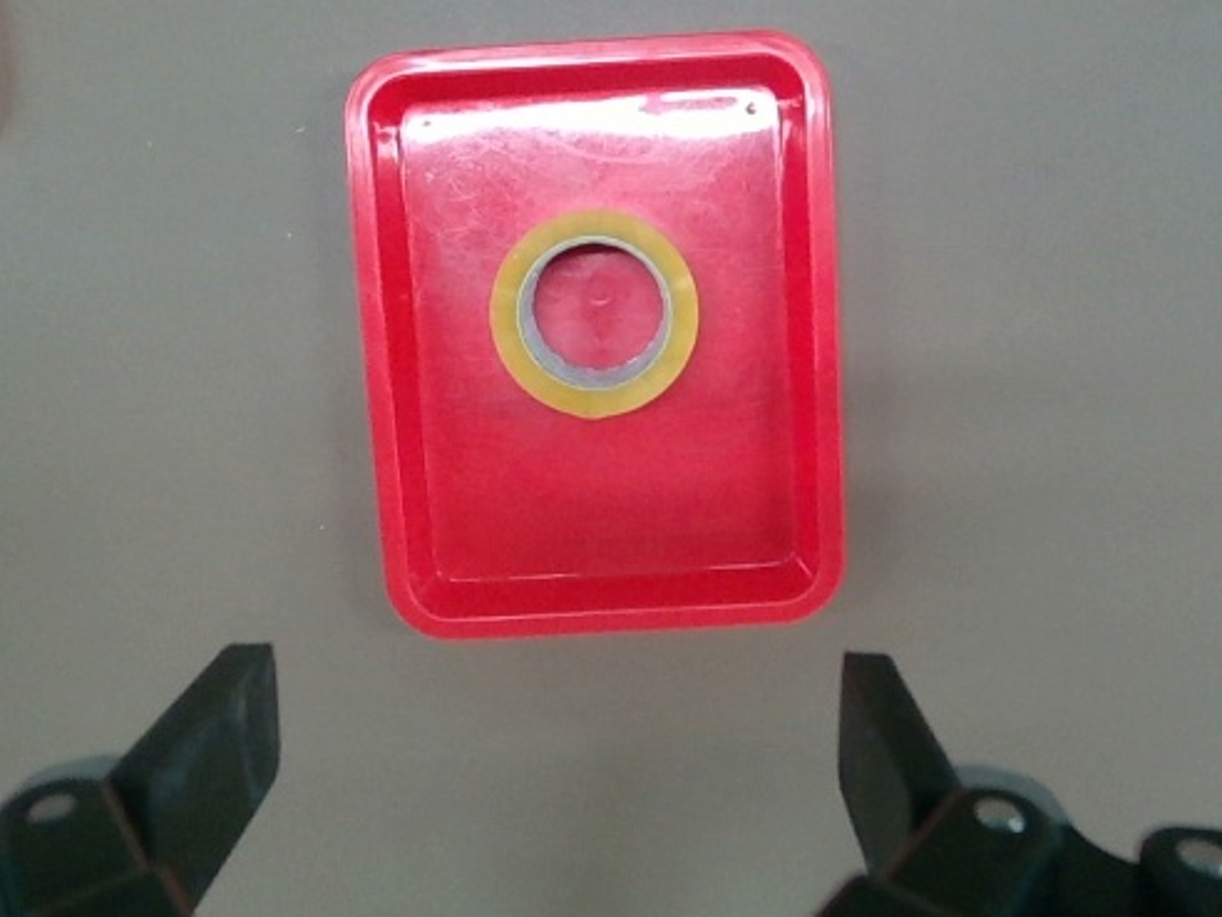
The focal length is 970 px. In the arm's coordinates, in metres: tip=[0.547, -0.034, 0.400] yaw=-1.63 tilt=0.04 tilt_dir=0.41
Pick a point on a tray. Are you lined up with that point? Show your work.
Tray: at (579, 557)
Going straight down, the gripper lands at: (617, 379)
Error right in the image ~ -0.025 m
Error up in the image ~ -0.114 m
Image right, in the arm's axes = (cos(yaw), sin(yaw)) = (cos(-1.63), sin(-1.63)) = (-0.059, -0.998)
Image up, in the arm's axes = (-sin(yaw), cos(yaw)) = (0.998, -0.059)
Move = error right * image right + error up * image up = -0.025 * (-0.059, -0.998) + (-0.114) * (0.998, -0.059) = (-0.112, 0.032) m
New position = tip + move = (0.547, -0.034) + (-0.112, 0.032) = (0.435, -0.002) m
Distance to move = sqrt((-0.112)**2 + 0.032**2) = 0.116 m
Lined up (within 0.02 m)? 0.116 >= 0.02, so no
